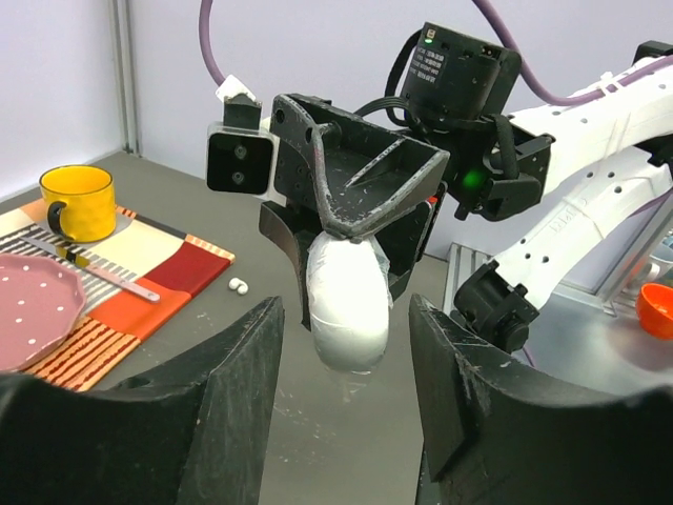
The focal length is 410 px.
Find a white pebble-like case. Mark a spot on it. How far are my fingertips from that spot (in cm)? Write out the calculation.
Where the fingertips would meet: at (344, 306), depth: about 14.9 cm
White pebble-like case: at (347, 284), depth: about 12.5 cm
Forward = object depth - fingertip depth = 12.5 - 14.9 = -2.4 cm
Right of the fingertips: about 0.1 cm
Down from the fingertips: about -1.0 cm
Total distance = sqrt(forward^2 + right^2 + down^2) = sqrt((-2.4)^2 + 0.1^2 + (-1.0)^2) = 2.6 cm
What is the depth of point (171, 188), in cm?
77.3
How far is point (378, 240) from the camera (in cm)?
22.4
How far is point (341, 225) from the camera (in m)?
0.14
